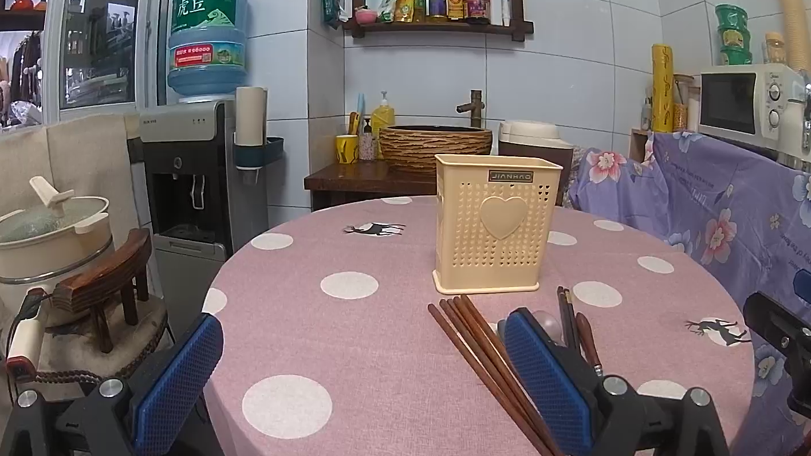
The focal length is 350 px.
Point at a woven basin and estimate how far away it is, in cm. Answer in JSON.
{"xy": [408, 147], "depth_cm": 103.5}
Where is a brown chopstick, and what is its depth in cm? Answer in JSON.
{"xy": [449, 330], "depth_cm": 32.2}
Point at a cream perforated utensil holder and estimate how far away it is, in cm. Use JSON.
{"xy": [494, 212], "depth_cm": 36.5}
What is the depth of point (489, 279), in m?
0.393
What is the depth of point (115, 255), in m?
0.437
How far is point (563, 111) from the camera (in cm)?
124.6
